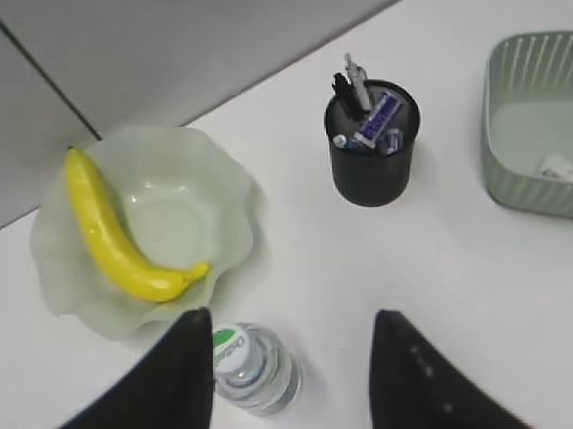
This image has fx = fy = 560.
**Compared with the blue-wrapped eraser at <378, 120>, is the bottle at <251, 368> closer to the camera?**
yes

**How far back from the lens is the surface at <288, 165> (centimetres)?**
roughly 60.0 centimetres

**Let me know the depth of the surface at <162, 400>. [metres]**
roughly 0.082 metres

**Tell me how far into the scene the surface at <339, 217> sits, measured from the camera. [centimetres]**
roughly 56.8 centimetres

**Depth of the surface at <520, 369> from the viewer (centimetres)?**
roughly 49.0 centimetres

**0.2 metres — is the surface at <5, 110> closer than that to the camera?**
no

